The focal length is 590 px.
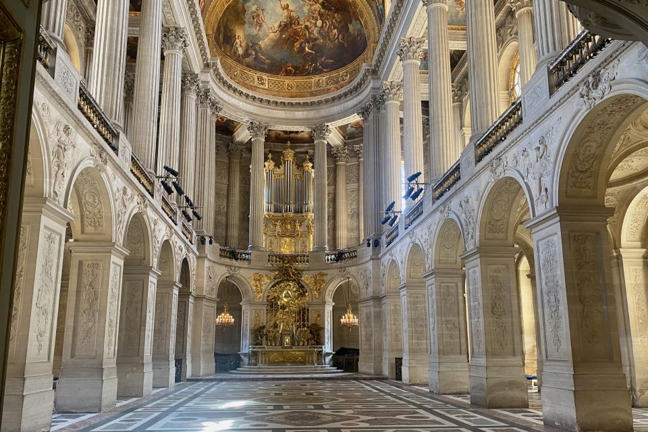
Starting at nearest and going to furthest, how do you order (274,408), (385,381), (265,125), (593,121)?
(593,121) < (274,408) < (385,381) < (265,125)

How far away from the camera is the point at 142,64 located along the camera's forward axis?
63.5 feet

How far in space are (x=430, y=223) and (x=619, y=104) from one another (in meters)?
10.2

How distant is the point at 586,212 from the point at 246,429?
725 cm

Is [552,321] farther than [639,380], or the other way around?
[639,380]

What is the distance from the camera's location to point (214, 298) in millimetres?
28953

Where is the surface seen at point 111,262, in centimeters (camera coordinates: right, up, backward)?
(-509, -110, -1413)

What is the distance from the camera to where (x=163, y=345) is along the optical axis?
20984mm

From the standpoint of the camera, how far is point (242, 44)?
3344cm

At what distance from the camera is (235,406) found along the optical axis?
47.0 ft

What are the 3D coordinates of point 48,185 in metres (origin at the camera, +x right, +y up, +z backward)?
(-4.71, 0.51, -10.10)

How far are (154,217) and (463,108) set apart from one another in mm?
16807

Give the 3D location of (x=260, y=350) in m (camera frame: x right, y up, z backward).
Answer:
(-3.19, -6.81, -29.92)

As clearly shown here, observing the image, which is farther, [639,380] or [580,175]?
[639,380]

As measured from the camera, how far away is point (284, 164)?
36.3 m

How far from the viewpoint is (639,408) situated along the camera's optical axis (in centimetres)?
1424

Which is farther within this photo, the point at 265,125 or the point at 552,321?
the point at 265,125

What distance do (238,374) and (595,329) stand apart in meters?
19.6

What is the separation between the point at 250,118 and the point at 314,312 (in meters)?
11.5

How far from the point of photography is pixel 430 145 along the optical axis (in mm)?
20172

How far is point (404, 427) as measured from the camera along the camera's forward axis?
34.5ft

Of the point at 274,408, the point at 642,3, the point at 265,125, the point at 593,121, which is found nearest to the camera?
the point at 642,3

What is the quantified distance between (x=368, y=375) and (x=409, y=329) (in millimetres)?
6069
